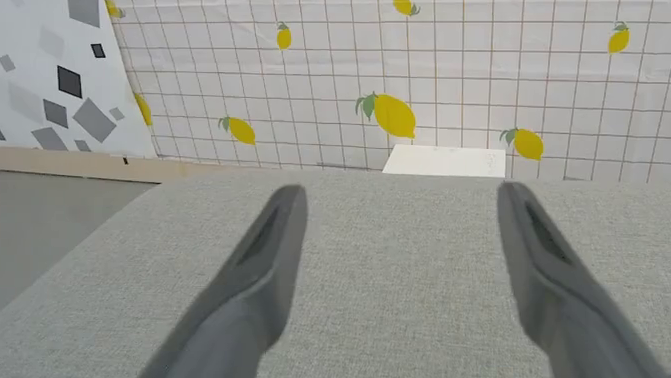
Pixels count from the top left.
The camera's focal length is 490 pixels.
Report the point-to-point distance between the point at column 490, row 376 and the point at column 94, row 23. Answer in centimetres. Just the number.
109.1
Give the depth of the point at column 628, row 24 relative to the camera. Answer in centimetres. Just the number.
74.9
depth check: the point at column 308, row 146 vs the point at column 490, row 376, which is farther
point at column 308, row 146
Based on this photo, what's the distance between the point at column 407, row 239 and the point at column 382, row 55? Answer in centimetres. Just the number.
62.4
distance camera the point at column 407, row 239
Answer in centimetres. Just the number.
35.4
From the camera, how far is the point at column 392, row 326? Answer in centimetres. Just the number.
28.1
